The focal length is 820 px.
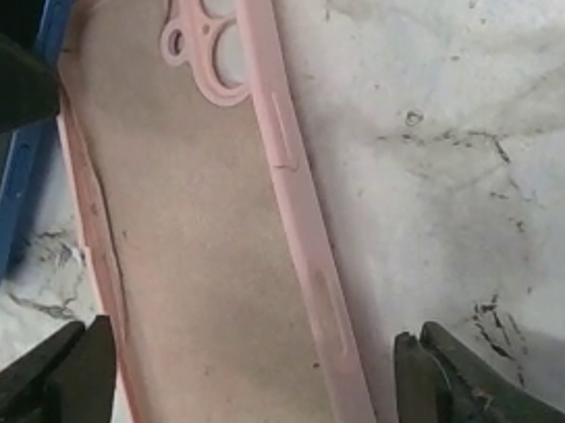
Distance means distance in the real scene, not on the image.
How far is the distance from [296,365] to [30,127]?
0.342 ft

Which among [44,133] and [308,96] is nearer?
[308,96]

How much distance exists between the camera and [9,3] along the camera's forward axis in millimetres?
225

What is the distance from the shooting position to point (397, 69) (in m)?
0.173

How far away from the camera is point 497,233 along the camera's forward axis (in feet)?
0.533

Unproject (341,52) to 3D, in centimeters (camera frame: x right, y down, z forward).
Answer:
(1.3, -3.5, 18.1)

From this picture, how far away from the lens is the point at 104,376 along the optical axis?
5.65 inches

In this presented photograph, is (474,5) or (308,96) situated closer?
(474,5)

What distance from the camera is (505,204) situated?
0.161 metres

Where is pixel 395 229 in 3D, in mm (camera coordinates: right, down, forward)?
(25, 4, 177)

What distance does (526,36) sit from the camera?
156 millimetres

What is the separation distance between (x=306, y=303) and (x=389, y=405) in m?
0.030

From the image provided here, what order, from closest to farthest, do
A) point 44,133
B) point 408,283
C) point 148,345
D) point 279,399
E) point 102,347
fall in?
point 102,347 → point 408,283 → point 279,399 → point 148,345 → point 44,133

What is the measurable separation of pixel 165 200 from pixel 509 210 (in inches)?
3.64

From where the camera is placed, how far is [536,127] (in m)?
0.156

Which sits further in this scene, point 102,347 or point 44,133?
point 44,133

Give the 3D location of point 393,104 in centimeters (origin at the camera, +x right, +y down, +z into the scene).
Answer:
(2.4, -2.3, 17.4)

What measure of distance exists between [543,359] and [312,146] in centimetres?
6.9

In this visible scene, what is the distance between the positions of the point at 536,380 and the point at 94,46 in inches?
5.74

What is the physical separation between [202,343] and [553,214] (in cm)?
9.8

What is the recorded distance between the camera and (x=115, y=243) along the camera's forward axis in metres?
0.228

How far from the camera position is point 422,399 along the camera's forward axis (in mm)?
116

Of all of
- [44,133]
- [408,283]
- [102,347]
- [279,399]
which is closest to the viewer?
[102,347]
